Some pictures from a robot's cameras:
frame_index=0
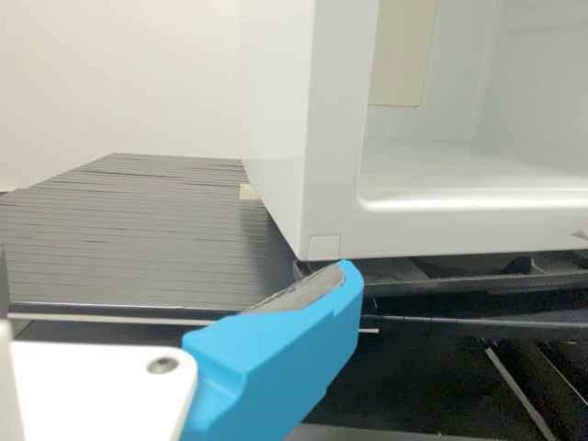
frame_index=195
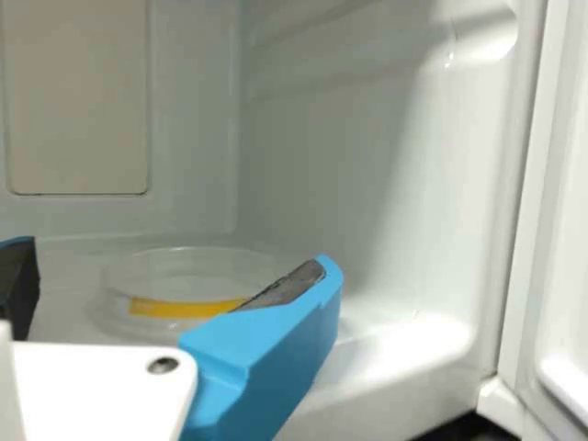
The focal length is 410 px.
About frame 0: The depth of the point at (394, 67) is 0.495 meters.
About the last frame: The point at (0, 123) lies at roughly 0.281 meters from the camera.
